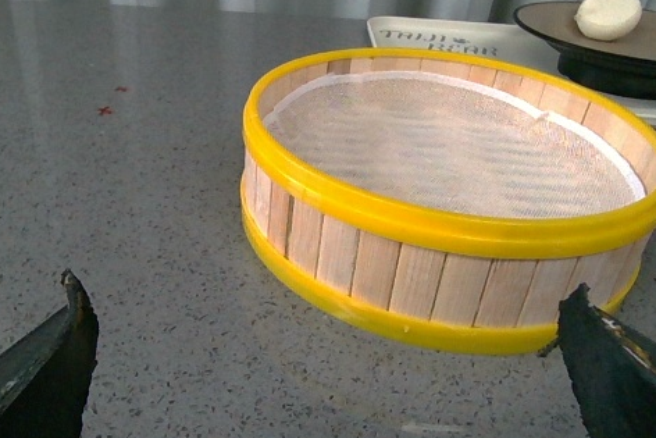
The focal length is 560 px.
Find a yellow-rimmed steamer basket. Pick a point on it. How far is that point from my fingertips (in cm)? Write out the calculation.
Where the fingertips would meet: pixel (321, 317), depth ≈ 10.2 cm
Yellow-rimmed steamer basket: pixel (427, 276), depth ≈ 22.0 cm
Ahead = object depth - fingertip depth = 22.0 - 10.2 = 11.8 cm
Right of the fingertips ≈ 5.2 cm
Down from the fingertips ≈ 0.9 cm
Straight-line distance = √(ahead² + right² + down²) = √(11.8² + 5.2² + 0.9²) = 12.9 cm
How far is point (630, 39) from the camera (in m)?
0.524
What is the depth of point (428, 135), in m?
0.358
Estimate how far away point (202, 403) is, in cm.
20.9
